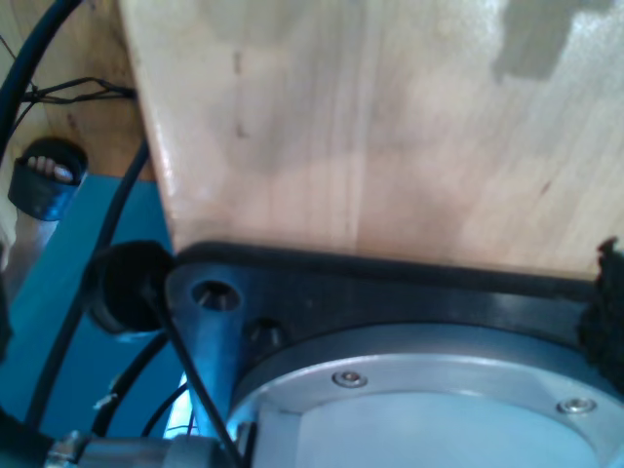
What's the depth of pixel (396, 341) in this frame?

About 13.3 cm.

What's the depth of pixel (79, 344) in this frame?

About 109.2 cm.

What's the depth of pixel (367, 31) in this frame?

About 9.8 cm.

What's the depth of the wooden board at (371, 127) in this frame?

About 11.1 cm.

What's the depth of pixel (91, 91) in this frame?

About 123.0 cm.

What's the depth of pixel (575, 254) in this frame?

About 12.9 cm.

